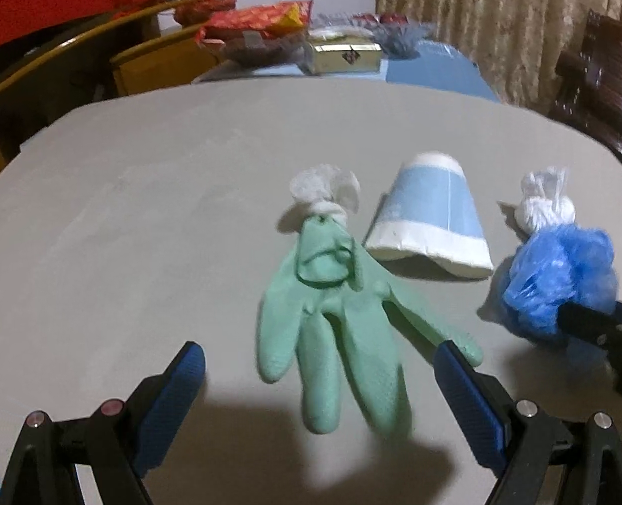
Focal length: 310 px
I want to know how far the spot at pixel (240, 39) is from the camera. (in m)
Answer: 0.417 m.
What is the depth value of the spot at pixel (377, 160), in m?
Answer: 0.272 m.
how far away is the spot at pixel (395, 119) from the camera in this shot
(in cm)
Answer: 33.2 cm.
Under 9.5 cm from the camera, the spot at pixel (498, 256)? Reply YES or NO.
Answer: NO.
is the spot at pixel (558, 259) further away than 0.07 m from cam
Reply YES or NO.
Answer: YES.
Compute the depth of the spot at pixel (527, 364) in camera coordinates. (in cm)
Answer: 13.8 cm.
